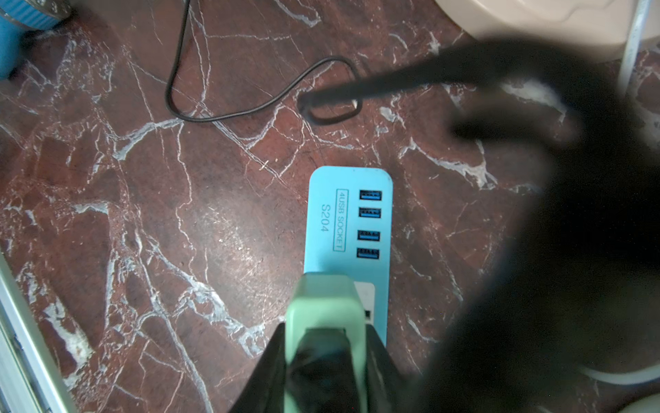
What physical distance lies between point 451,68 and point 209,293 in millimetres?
232

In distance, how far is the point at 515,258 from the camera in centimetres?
15.3

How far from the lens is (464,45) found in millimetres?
165

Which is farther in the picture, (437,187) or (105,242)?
(105,242)

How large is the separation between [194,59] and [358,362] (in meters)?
0.22

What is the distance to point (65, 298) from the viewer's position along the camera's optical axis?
7.20 inches

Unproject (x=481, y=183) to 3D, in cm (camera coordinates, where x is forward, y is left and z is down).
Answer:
(15.8, -10.7, -1.2)

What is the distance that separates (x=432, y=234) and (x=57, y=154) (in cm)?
30.3

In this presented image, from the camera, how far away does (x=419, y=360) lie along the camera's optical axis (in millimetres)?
154

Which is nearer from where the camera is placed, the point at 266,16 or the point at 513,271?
the point at 513,271

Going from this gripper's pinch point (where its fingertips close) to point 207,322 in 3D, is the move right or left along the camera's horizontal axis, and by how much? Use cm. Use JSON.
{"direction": "left", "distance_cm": 8.7}

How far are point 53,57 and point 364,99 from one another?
10.50 inches

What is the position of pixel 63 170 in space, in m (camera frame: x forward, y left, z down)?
(0.190, 0.214, -0.024)

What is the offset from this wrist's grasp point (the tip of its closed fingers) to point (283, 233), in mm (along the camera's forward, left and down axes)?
(74, 30, -30)

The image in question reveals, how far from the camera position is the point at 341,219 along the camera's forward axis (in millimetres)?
135

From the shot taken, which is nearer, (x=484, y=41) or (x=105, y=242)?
(x=484, y=41)

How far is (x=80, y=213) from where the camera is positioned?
186 mm

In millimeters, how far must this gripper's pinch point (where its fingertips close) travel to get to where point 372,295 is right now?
44

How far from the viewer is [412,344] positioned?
0.16m

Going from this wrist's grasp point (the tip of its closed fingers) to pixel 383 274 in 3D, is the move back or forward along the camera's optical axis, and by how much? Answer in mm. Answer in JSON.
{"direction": "forward", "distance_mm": 36}

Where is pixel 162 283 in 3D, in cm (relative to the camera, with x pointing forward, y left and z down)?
(17.6, 12.2, 5.7)

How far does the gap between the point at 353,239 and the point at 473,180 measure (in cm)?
9.5

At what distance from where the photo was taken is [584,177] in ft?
0.50

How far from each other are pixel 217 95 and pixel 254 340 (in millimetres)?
173

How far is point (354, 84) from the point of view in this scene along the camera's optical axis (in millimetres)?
171
